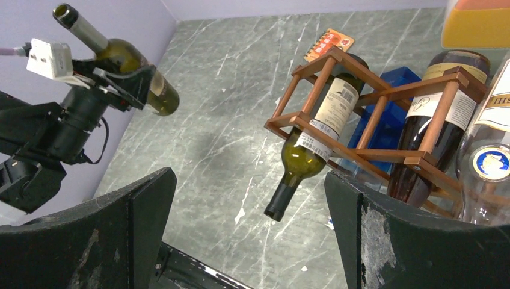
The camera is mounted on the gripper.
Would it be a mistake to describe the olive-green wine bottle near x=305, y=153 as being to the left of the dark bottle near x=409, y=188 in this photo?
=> no
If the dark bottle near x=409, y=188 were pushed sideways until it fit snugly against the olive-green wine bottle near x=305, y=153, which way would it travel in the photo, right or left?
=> left
